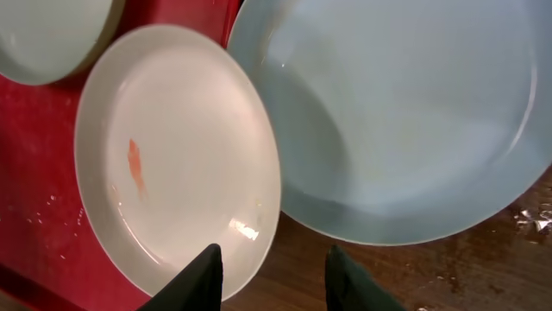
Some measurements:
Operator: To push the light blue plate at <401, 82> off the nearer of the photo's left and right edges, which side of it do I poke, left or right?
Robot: left
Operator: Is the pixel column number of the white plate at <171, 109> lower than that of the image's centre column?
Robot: yes
